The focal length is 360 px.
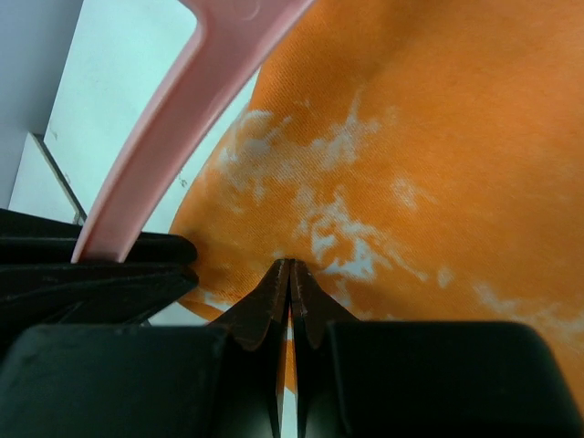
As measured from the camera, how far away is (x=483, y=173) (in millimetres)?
125

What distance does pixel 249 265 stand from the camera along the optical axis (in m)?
0.154

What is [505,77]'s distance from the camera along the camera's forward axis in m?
0.116

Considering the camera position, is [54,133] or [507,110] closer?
[507,110]

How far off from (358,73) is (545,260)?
0.093m

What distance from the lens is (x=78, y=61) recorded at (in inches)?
16.87

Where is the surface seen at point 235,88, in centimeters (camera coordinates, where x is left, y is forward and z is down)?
(1.3, 8.7, -3.1)

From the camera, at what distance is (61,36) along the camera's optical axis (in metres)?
0.455

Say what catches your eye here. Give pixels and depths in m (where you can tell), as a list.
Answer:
- trousers [429,146]: 0.127 m
- hanger [173,119]

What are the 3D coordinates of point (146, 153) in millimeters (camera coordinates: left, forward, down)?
(38, 95, -17)

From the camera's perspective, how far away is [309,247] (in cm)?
14.8

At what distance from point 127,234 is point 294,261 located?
0.062 m

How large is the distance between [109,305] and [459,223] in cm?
13.2

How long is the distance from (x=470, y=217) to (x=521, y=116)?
3.7 centimetres

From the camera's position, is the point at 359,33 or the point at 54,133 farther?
the point at 54,133

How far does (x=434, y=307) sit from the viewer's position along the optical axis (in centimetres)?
13.9

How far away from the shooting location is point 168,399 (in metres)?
0.034

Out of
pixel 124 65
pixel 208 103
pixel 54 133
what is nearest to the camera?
pixel 208 103
